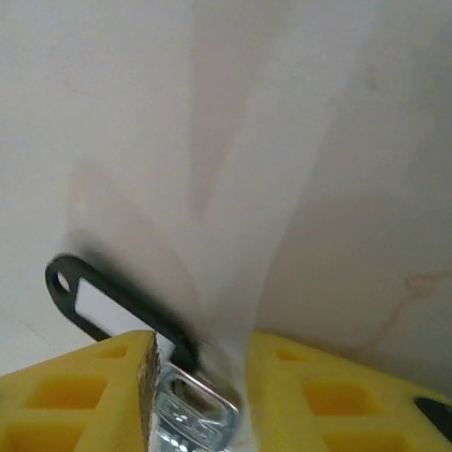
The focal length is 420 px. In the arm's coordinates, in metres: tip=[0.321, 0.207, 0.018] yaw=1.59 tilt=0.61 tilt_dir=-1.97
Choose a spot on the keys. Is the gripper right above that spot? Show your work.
Keys: at (190, 410)
Where the gripper would land: (219, 337)
Error right in the picture ≈ -0.006 m
Error up in the picture ≈ -0.021 m
Picture right, in the arm's axes = (cos(yaw), sin(yaw)) = (cos(1.59), sin(1.59)) = (-0.019, 1.000)
Picture up, in the arm's axes = (-sin(yaw), cos(yaw)) = (-1.000, -0.019)
Move = error right × picture right + error up × picture up = -0.006 × (-0.019, 1.000) + (-0.021) × (-1.000, -0.019) = (0.021, -0.006) m
Target = tip + move = (0.321, 0.207) + (0.021, -0.006) = (0.342, 0.201) m
Length of the move = √(0.021² + (-0.006)²) = 0.022 m
Lined up (within 0.02 m)? 0.022 ≥ 0.02, so no
